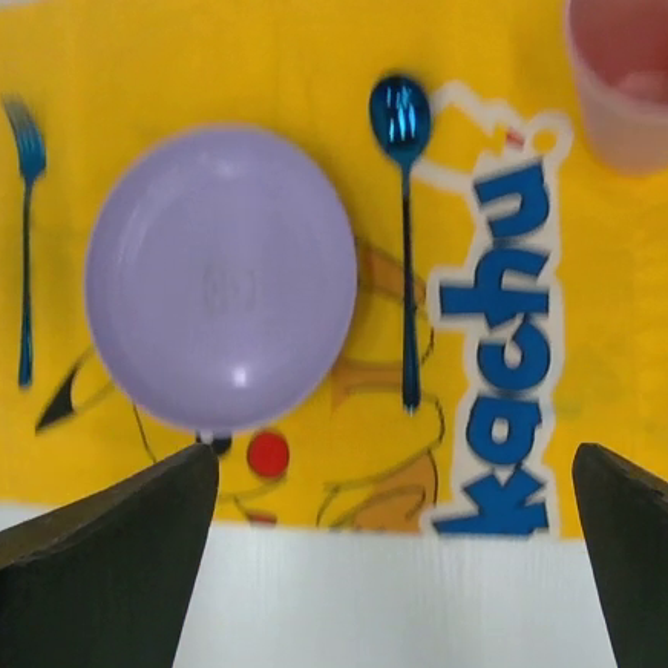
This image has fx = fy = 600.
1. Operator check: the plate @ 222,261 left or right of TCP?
left
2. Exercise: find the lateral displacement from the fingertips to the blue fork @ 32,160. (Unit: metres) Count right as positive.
-0.280
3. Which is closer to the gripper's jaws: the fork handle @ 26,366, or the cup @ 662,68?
cup
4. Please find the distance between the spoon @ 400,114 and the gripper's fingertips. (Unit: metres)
0.275
